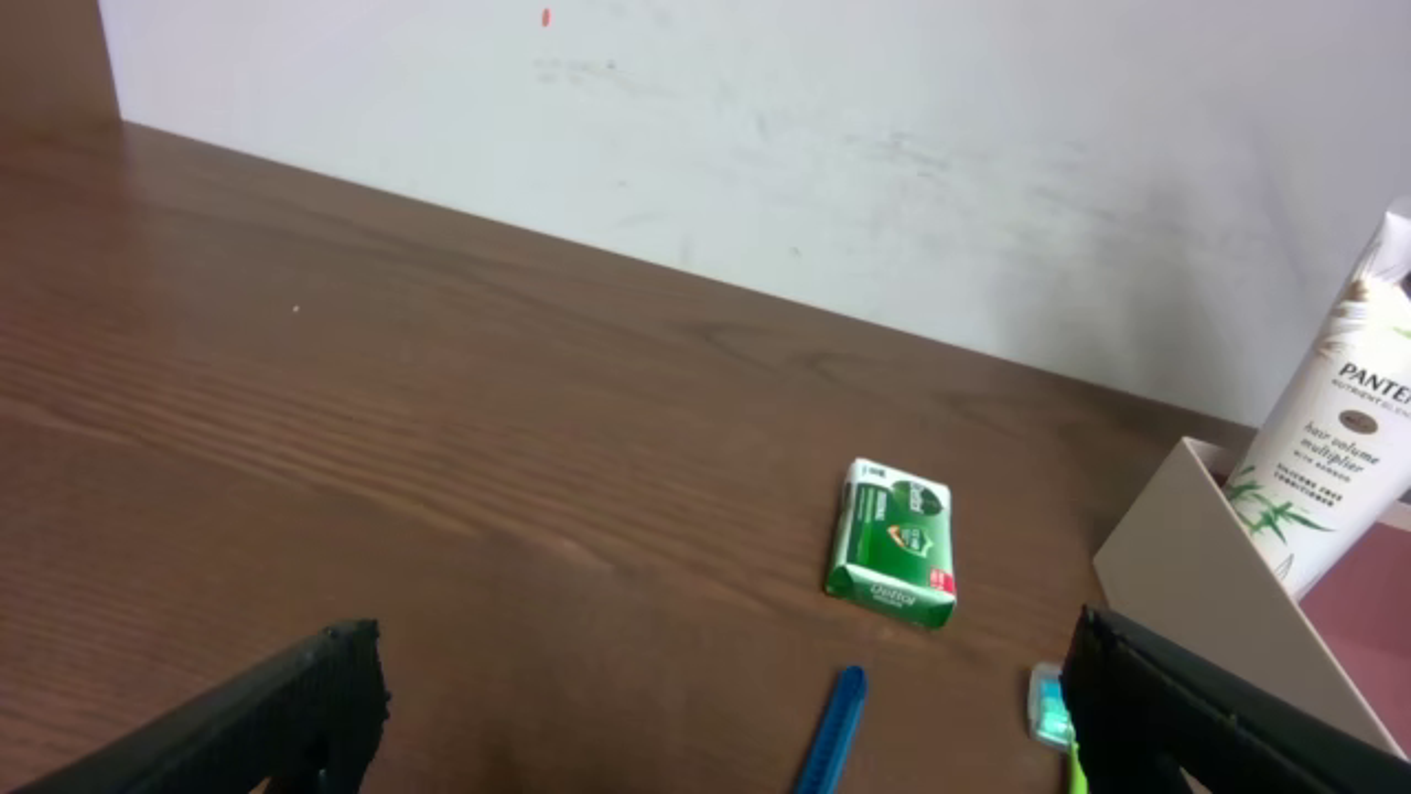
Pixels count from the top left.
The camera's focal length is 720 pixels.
Prompt: If the aim is to nudge the tube so it ends up nearer the green packet at column 889, row 570, should the gripper contact the tube on its left or right side from the camera's perspective?
Response: right

Prompt: If sunlight bounced off a mirror at the green packet at column 889, row 570 and landed on the tube, which way in the frame would the reflected light travel, right or left?
Response: right

Prompt: Is it false that the box at column 1319, row 651 sits right of the photo's centre?
Response: no

